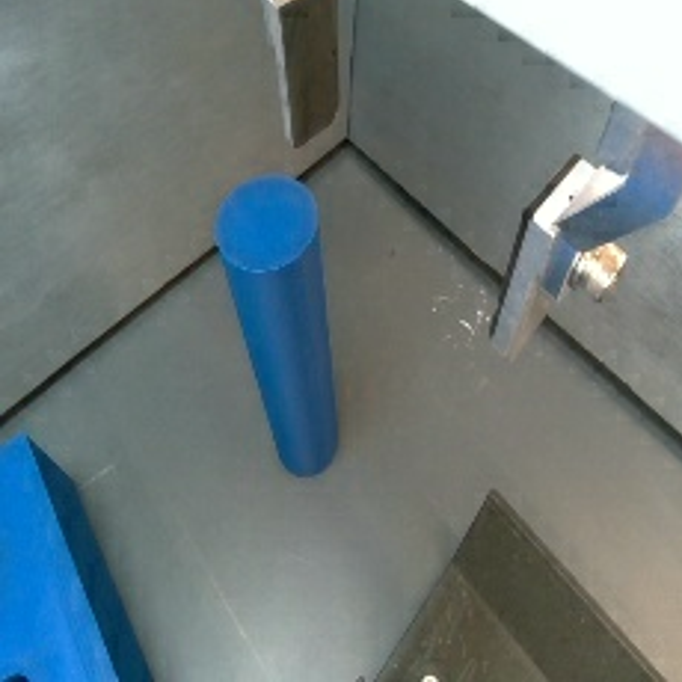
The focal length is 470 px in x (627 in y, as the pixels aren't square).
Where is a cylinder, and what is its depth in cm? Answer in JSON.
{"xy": [277, 324], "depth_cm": 19.2}
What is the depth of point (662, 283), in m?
0.300
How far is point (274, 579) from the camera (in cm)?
26.2
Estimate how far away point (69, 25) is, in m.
0.313
